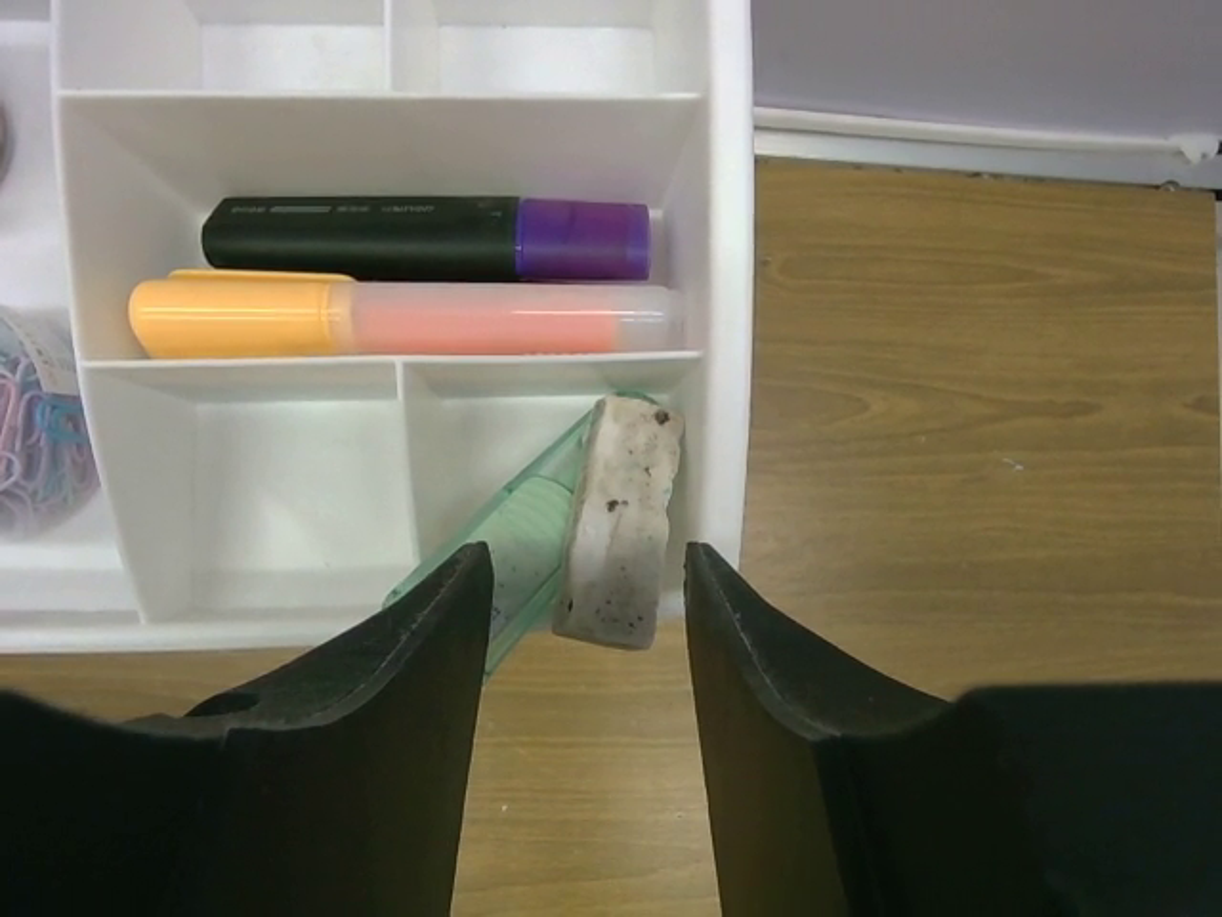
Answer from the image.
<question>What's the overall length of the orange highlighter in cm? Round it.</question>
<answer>About 11 centimetres, I think.</answer>
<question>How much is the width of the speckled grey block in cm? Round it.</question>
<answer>2 centimetres or so.</answer>
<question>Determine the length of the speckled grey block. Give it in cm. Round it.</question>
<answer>That's around 5 centimetres.</answer>
